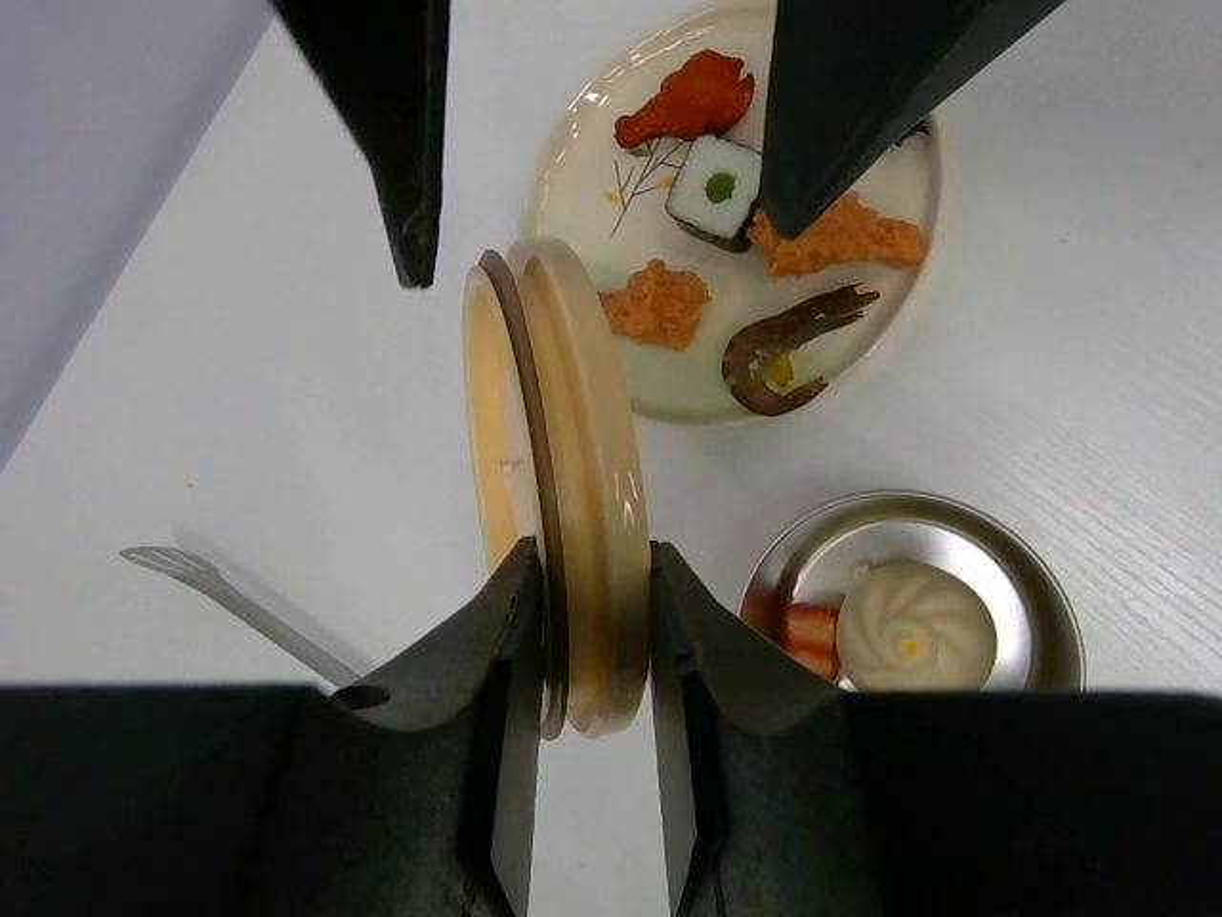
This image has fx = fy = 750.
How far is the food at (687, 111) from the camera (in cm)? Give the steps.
Actual size ≈ 3.1 cm
Opposite edges: (664, 81), (704, 132)
Size in the image = √((704 - 664)² + (132 - 81)²) = 65 px
Depth = focal length × actual size / size in the image = 750 × 3.1 / 65 = 35.8 cm
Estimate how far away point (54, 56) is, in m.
0.465
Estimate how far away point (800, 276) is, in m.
0.318
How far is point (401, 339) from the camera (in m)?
0.445
